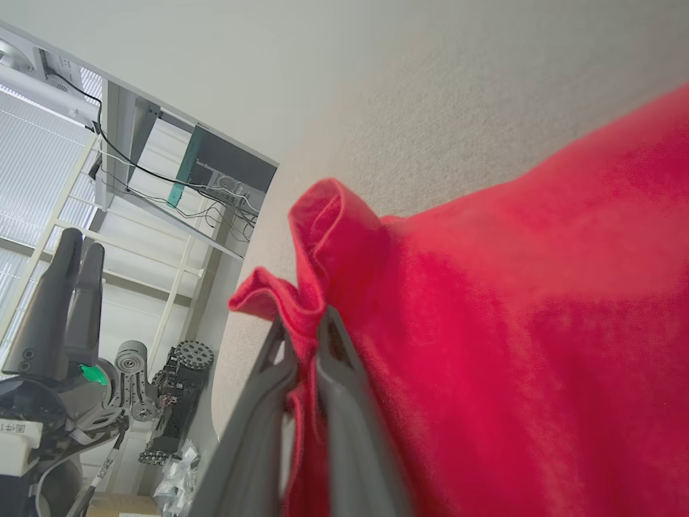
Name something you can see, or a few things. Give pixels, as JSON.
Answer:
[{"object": "red garment", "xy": [561, 324]}]

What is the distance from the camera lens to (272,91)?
0.78 m

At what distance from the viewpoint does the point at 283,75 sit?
29.12 inches

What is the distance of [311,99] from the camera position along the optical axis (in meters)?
0.78

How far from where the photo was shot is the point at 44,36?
70.5 centimetres

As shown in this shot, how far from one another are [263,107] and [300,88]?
0.376 feet

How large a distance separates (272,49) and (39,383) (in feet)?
2.36

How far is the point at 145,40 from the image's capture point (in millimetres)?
697

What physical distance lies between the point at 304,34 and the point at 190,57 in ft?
0.86

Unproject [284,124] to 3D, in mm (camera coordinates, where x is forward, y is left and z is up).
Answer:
(861, 147, 329)

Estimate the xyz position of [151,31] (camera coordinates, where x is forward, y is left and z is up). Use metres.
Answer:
(0.676, 0.395, 0.469)

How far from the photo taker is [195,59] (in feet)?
2.39

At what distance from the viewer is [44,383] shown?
0.520 ft

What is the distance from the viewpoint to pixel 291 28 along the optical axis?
25.59 inches
